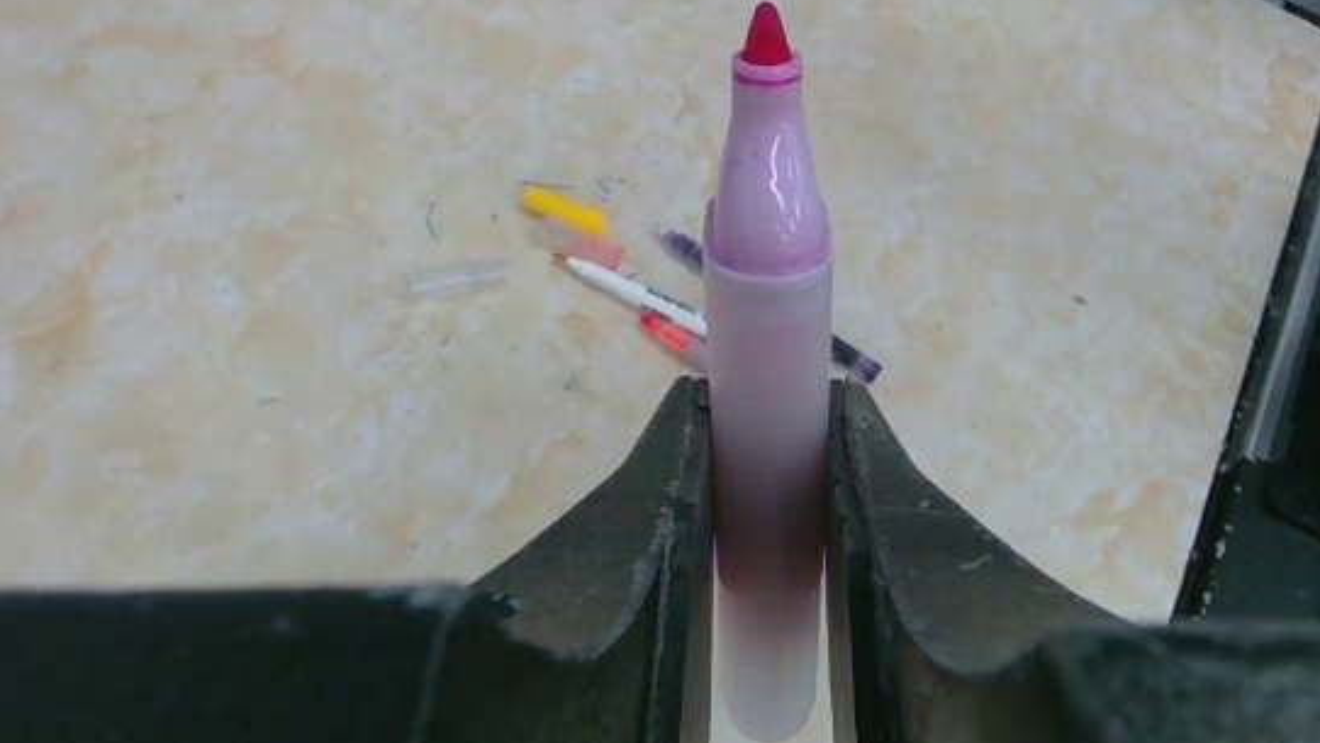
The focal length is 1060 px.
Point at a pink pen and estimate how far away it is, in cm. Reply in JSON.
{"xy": [768, 218], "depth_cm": 10.7}
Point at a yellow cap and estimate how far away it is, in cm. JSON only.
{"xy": [546, 200], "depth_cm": 47.8}
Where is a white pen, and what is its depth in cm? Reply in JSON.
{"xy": [602, 278], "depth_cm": 46.5}
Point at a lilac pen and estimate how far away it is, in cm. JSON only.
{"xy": [675, 247], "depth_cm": 48.4}
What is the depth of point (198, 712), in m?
0.032
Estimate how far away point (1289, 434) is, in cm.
47.9
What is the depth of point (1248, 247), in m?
0.546
